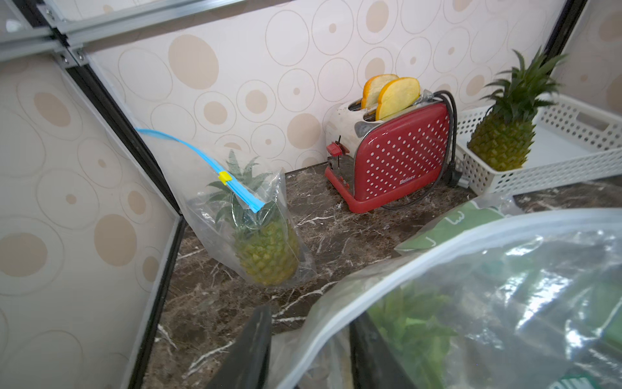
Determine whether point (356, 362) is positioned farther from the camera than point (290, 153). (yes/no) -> no
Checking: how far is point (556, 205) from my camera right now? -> around 45.0 cm
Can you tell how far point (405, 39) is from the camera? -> around 57.2 cm
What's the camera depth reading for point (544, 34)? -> around 63.3 cm
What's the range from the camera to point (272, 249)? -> around 35.6 cm
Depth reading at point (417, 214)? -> around 49.5 cm
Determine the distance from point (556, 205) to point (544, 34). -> around 52.4 cm
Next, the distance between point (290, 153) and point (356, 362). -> around 64.9 cm
